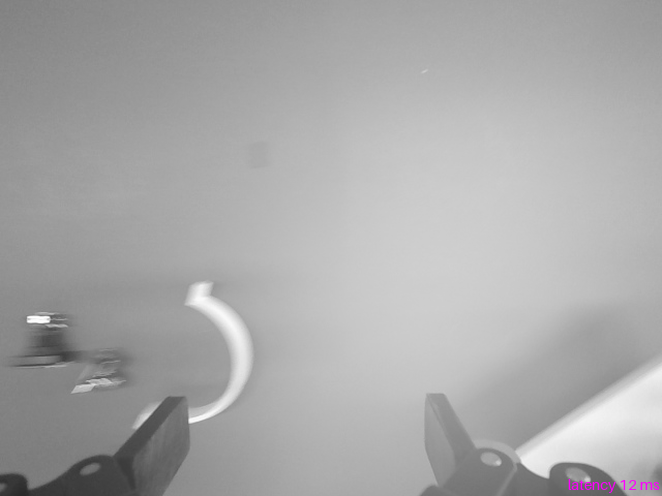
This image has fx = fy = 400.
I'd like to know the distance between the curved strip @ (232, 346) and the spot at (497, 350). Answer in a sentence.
The vector from the curved strip @ (232, 346) to the spot at (497, 350) has a length of 32.9 cm.
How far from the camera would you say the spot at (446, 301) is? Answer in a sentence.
Looking through the camera, the spot at (446, 301) is about 49.0 cm away.
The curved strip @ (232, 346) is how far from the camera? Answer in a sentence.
The curved strip @ (232, 346) appears at a camera distance of 49.8 cm.
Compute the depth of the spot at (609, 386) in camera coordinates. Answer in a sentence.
From where the picture was taken, the spot at (609, 386) is about 49.9 cm away.
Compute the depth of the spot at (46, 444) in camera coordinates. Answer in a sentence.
The spot at (46, 444) is at a depth of 51.5 cm.
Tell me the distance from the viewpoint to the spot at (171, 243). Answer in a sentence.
The spot at (171, 243) lies at roughly 48.6 cm from the camera.
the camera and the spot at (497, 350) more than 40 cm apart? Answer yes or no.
yes
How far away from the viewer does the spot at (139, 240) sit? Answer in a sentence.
Along the camera's viewing axis, the spot at (139, 240) is 48.6 cm out.
